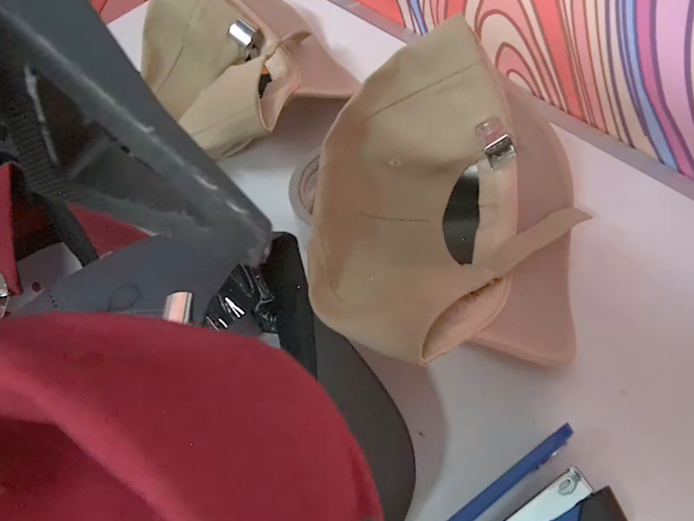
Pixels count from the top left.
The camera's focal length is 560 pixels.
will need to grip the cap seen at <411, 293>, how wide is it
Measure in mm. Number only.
201
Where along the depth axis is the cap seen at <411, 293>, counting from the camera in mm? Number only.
331
